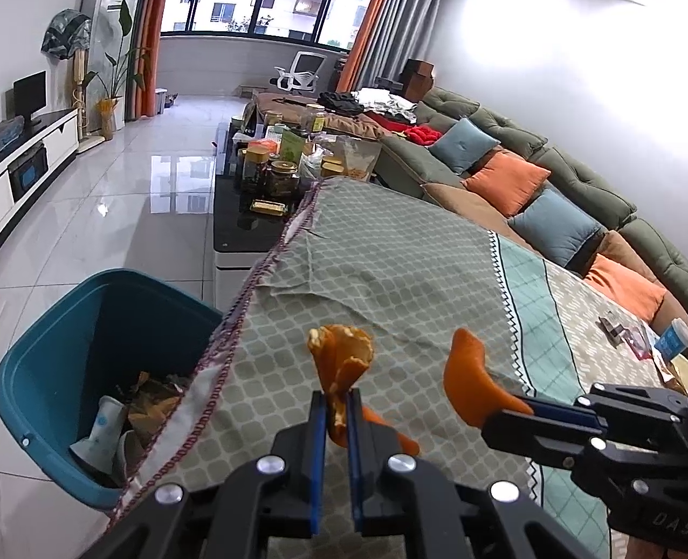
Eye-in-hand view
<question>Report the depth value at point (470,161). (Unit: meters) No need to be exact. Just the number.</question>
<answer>1.97</answer>
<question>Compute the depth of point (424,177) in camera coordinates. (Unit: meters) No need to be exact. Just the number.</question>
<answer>1.78</answer>
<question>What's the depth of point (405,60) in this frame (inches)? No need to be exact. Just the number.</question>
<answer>121</answer>
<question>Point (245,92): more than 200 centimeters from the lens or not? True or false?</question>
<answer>True.</answer>
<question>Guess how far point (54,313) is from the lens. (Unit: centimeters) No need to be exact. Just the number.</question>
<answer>21</answer>
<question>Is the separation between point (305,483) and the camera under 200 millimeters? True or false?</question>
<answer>True.</answer>
